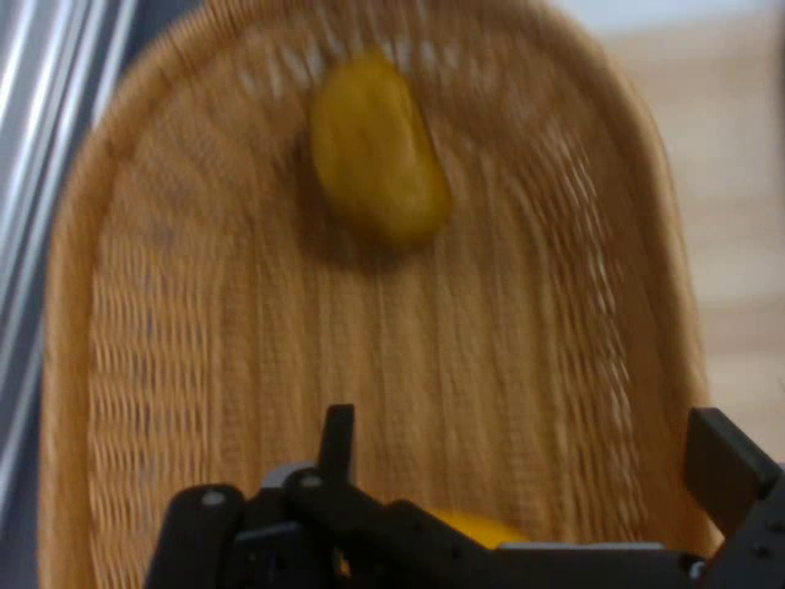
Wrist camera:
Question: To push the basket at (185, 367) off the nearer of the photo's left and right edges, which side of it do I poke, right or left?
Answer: right

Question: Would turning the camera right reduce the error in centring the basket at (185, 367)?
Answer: no

